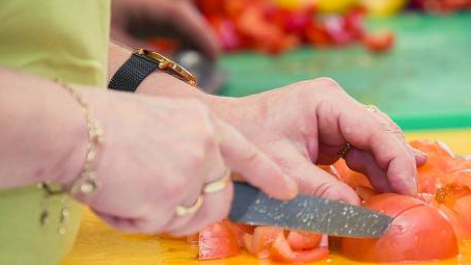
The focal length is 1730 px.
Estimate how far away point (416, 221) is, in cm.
112.0
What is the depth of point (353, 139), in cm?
117.7
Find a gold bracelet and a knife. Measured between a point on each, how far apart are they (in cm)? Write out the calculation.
Gold bracelet: at (87, 167), depth ≈ 97.4 cm
Knife: at (306, 214), depth ≈ 109.0 cm
Gap in the image plane ≈ 12.1 cm
Depth gap = 109.0 − 97.4 = 11.6 cm
Distance = √(gap in the image plane² + depth gap²) = √(12.1² + 11.6²) = 16.8 cm
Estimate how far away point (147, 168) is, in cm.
97.9
